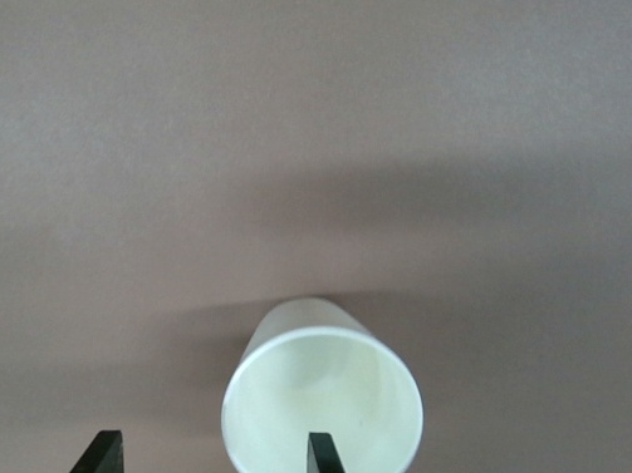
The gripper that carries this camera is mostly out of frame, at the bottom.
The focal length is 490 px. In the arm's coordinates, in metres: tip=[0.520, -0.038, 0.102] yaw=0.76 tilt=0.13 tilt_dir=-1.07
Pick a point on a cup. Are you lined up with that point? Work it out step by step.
Cup: at (313, 370)
Spot straight below the gripper: (231, 359)
Offset right in the image ≈ 0.045 m
Offset up in the image ≈ -0.007 m
Image right, in the arm's axes = (cos(yaw), sin(yaw)) = (cos(0.76), sin(0.76)) = (0.725, 0.689)
Image up, in the arm's axes = (-sin(yaw), cos(yaw)) = (-0.689, 0.725)
Move = offset right × image right + offset up × image up = 0.045 × (0.725, 0.689) + (-0.007) × (-0.689, 0.725) = (0.037, 0.026) m
Goal = tip + move = (0.520, -0.038) + (0.037, 0.026) = (0.557, -0.012) m
Length of the move = √(0.037² + 0.026²) = 0.045 m
Lined up (within 0.02 m)? 0.045 ≥ 0.02, so no
